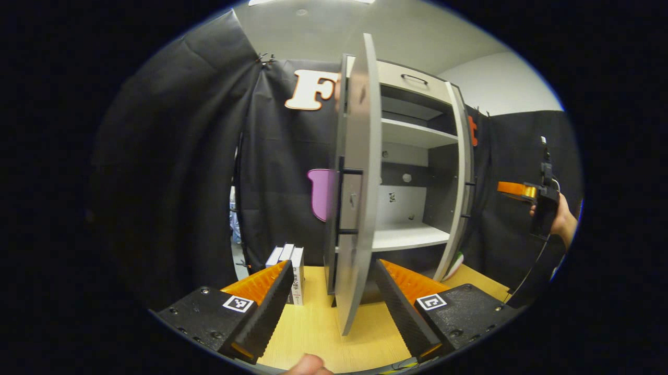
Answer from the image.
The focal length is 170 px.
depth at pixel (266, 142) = 71 cm
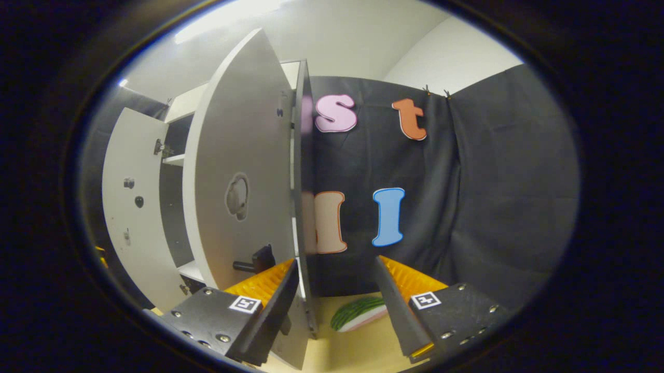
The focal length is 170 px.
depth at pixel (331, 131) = 70 cm
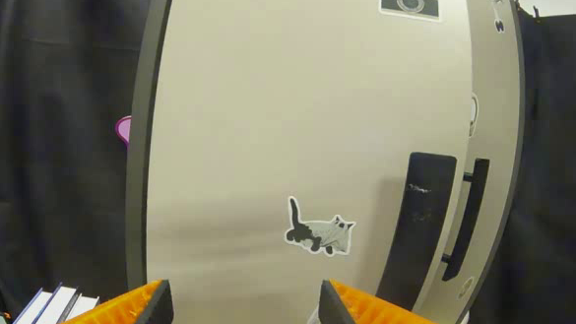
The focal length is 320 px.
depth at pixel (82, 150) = 53 cm
